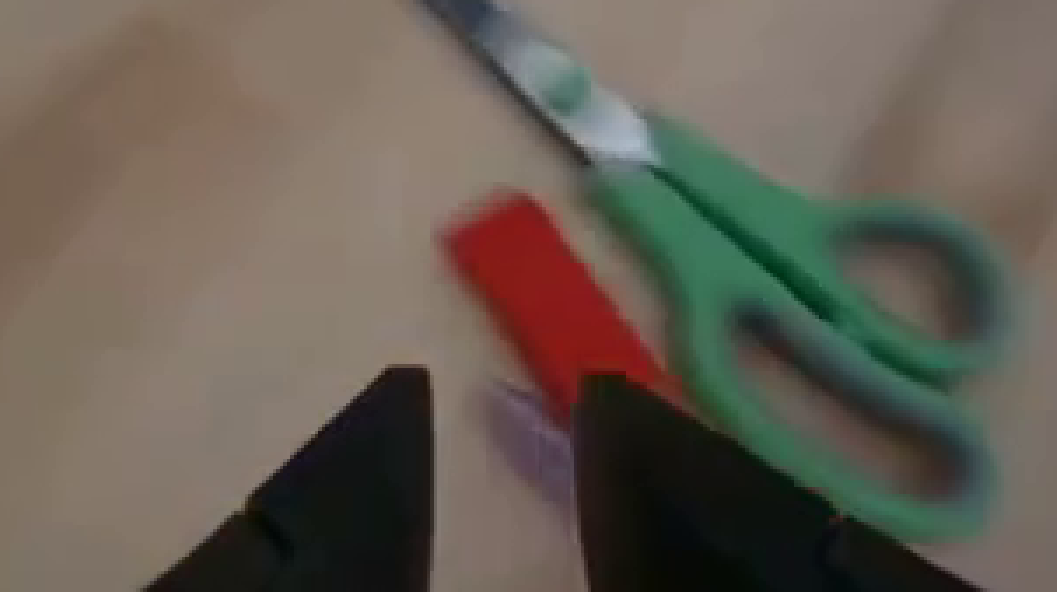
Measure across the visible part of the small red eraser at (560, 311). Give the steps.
Physical size ≈ 2.2 cm
Opposite edges: (513, 345), (599, 284)
Apparent size = √((599 − 513)² + (345 − 284)²) = 105 px
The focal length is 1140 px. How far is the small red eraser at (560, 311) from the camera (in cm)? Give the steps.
Distance from the camera = focal length × physical size / apparent size = 1140 × 2.2 / 105 = 23.9 cm
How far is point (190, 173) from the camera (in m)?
0.22
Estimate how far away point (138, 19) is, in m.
0.23
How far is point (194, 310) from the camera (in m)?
0.21
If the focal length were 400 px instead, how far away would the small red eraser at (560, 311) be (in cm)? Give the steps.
Distance from the camera = focal length × physical size / apparent size = 400 × 2.2 / 105 = 8.4 cm
